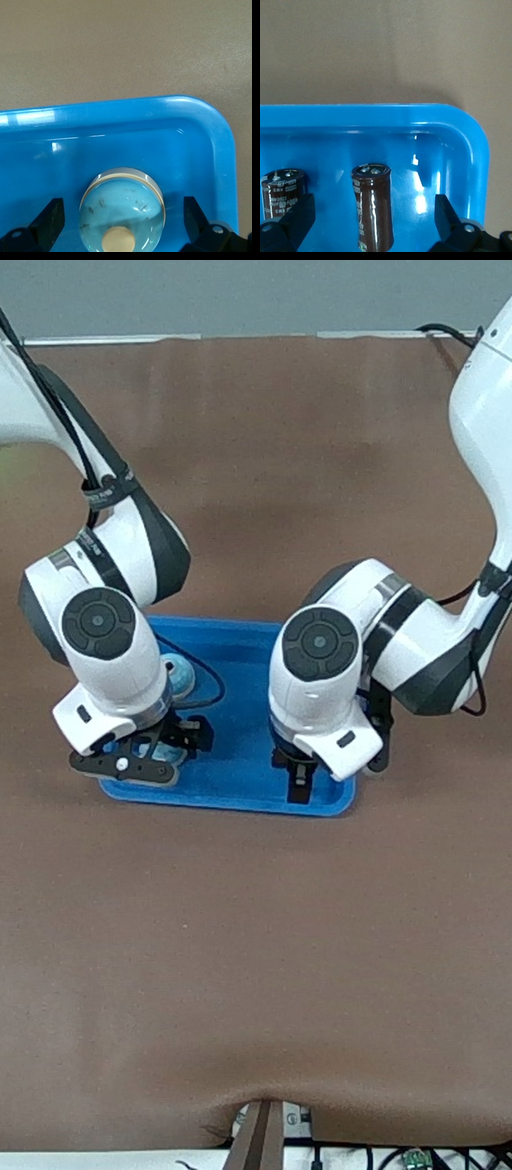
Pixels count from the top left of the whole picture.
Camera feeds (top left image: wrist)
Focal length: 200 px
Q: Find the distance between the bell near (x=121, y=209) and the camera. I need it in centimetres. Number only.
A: 12.6
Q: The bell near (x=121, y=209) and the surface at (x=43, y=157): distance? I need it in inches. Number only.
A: 3.1
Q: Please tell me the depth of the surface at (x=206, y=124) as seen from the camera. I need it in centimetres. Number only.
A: 12.4
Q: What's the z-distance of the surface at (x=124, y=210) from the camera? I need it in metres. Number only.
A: 0.126
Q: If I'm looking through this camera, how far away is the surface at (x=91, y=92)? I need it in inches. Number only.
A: 6.3
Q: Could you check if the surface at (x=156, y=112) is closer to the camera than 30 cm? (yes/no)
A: Yes
